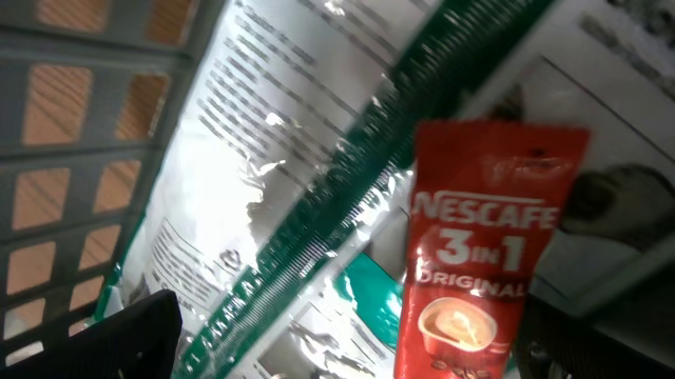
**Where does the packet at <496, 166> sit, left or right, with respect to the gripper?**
right

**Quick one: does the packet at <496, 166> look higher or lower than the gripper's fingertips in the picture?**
higher

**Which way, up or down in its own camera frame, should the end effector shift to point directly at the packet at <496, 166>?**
up

